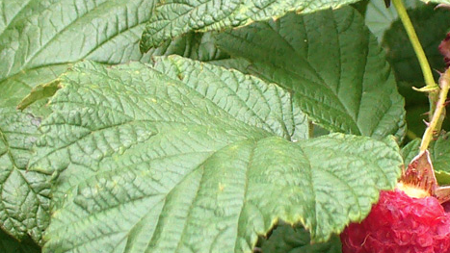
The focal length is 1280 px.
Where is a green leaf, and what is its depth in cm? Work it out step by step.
Location: (179, 181)
Edges: (55, 200), (395, 151)
Apparent size = sqrt((395 - 55)^2 + (200 - 151)^2) = 344 px
True size: about 4.8 cm
Depth = focal length * true size / apparent size = 1280 * 4.8 / 344 = 17.9 cm
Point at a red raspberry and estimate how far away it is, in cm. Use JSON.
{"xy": [407, 243], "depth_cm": 19.1}
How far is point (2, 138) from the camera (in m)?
0.208
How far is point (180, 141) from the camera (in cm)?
18.4
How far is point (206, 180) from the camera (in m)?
0.178
